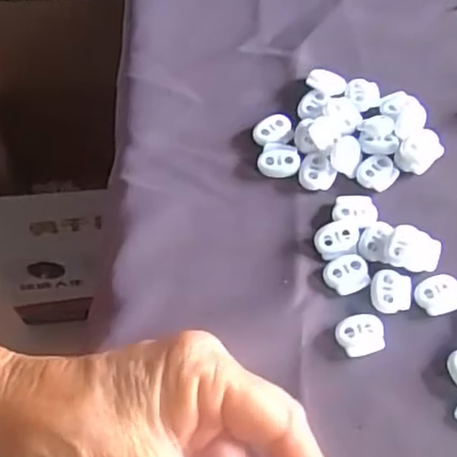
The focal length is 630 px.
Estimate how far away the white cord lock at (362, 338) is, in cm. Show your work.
Edges: (334, 334), (384, 334)
True size ≈ 2.3 cm
Size in the image = 384 - 334 = 50 px
Depth = focal length · true size / size in the image = 630 · 2.3 / 50 = 29.0 cm
